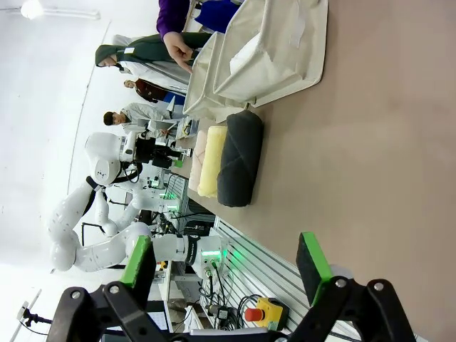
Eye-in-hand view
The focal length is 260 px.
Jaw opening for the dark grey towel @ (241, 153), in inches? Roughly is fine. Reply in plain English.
Around 3 inches, I'd say.
